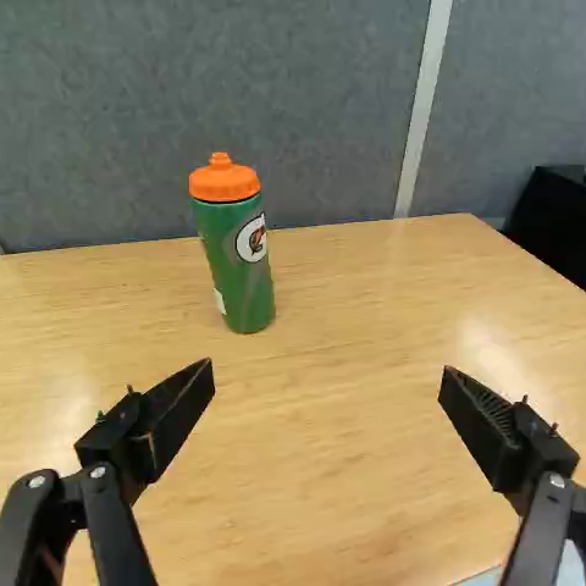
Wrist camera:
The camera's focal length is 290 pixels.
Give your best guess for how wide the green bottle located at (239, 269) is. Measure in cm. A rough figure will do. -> 7
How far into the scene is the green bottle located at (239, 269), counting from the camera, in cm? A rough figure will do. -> 33
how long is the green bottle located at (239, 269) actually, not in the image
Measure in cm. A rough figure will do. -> 22
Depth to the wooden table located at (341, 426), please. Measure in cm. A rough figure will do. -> 30
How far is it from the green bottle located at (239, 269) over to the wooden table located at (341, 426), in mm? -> 204
